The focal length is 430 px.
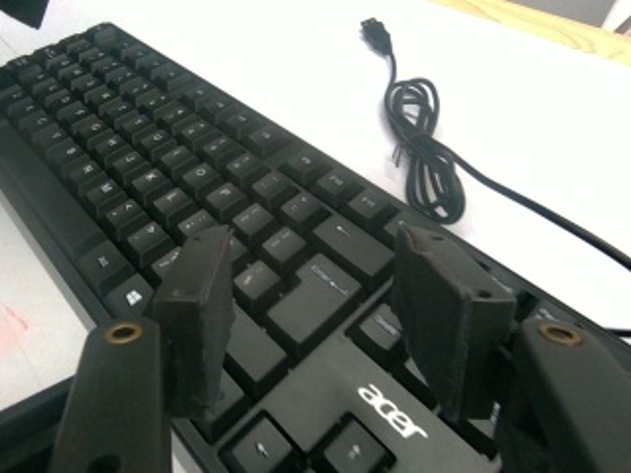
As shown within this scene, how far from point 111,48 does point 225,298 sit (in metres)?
0.260

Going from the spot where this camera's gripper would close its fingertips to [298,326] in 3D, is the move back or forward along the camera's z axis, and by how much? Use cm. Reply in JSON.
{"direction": "forward", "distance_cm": 3.6}

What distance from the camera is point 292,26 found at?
0.340 m

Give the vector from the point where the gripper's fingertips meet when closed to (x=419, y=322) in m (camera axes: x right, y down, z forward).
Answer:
(0.023, 0.012, -0.020)

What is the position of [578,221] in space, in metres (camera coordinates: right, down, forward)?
(0.126, -0.007, 0.218)

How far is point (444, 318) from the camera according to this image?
0.081m

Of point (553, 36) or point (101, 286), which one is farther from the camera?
point (553, 36)

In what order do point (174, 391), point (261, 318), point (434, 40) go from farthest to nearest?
point (434, 40)
point (261, 318)
point (174, 391)

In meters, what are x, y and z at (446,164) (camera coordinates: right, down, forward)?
(0.060, -0.033, 0.205)

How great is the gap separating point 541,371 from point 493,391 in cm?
1.6

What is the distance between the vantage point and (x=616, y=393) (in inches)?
2.35

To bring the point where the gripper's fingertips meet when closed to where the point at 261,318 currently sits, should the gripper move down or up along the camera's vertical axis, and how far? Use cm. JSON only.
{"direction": "down", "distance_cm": 2.3}

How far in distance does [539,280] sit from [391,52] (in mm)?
193

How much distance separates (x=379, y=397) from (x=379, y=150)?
14.7 cm

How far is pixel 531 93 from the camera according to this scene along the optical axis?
11.43 inches

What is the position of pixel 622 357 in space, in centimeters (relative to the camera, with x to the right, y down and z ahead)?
(9.5, 3.8, 14.3)

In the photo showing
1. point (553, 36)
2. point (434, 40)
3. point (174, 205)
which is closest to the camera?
point (174, 205)

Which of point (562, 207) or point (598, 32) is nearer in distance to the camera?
point (562, 207)

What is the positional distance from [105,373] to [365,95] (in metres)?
0.256

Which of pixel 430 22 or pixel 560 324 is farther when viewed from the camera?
pixel 430 22

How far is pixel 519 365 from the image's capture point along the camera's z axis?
7.0 cm

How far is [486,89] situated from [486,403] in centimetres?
25.9

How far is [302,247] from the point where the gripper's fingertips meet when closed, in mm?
58

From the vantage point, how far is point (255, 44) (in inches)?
12.60

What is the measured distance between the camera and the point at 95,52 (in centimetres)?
27.2

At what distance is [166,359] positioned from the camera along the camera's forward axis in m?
0.068

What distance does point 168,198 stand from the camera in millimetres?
186
